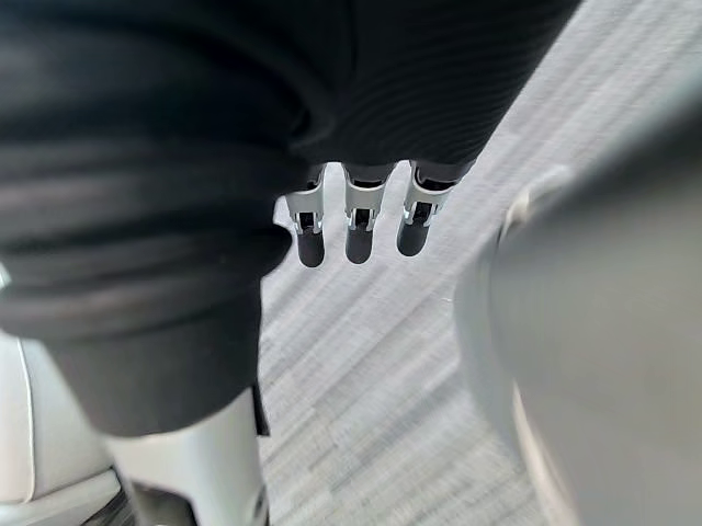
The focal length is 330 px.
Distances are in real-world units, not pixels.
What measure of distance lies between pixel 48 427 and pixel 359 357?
0.698 meters

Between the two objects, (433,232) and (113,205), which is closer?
(113,205)

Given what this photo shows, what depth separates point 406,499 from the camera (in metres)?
0.596

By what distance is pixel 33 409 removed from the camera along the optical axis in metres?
0.714

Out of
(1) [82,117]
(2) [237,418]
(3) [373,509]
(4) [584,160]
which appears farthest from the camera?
(3) [373,509]

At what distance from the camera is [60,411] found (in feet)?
2.464

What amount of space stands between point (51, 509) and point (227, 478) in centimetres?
98.0

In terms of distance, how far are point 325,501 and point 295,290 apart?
0.441 metres

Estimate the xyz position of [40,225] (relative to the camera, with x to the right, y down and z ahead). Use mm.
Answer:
(-41, -7, 45)

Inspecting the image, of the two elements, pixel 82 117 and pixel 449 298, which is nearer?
pixel 82 117

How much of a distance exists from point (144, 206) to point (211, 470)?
4.7cm

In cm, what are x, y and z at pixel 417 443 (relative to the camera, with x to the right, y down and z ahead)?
(13.7, 30.1, 59.7)

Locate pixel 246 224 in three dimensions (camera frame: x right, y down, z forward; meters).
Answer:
(-0.016, -0.009, 0.056)

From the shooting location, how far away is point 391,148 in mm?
73

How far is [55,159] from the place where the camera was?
0.139 ft

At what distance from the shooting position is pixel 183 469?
0.058 meters

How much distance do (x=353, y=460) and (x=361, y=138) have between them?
2.314ft

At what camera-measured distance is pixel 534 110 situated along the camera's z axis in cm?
53.1

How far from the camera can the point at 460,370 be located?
57.1 centimetres

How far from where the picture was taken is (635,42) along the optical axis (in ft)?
1.542

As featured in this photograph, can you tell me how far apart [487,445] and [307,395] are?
0.363 meters

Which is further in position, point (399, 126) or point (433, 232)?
point (433, 232)

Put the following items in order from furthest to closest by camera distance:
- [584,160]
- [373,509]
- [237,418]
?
[373,509], [584,160], [237,418]
